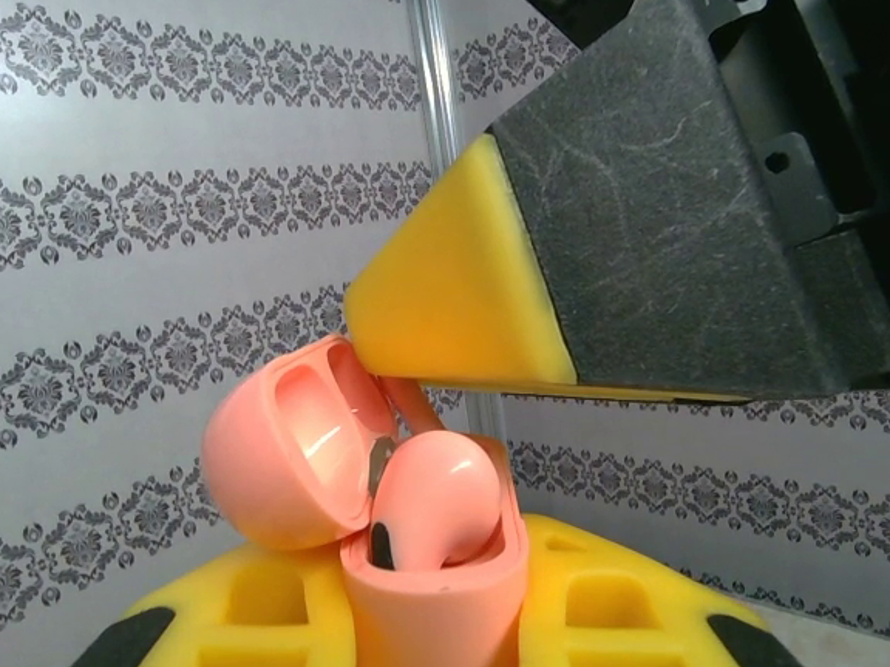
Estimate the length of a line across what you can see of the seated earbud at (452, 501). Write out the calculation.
True span: about 1.4 cm
Edge pixels: (374, 501), (499, 501)
Apparent span = 499 - 374 = 125 px
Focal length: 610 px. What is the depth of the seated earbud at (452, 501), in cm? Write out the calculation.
Distance from the camera = focal length * true span / apparent span = 610 * 1.4 / 125 = 6.8 cm
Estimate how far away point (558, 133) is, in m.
0.079
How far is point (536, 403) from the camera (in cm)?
82.4
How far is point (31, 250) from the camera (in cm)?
48.0
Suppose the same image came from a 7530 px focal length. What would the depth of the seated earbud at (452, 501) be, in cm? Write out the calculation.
Distance from the camera = focal length * true span / apparent span = 7530 * 1.4 / 125 = 84.3 cm
